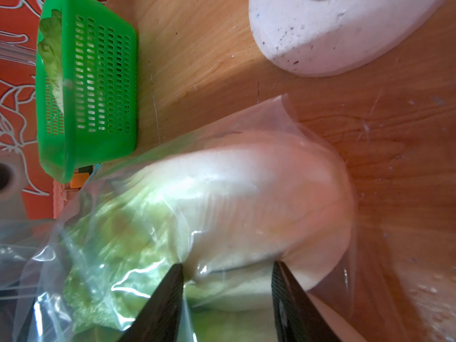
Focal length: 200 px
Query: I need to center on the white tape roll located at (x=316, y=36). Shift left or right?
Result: Right
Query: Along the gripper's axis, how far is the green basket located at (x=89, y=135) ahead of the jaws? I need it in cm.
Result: 18.4cm
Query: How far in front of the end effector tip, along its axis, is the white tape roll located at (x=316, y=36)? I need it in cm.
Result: 8.4cm
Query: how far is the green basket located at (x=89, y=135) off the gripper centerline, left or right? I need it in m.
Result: Left by 0.184m
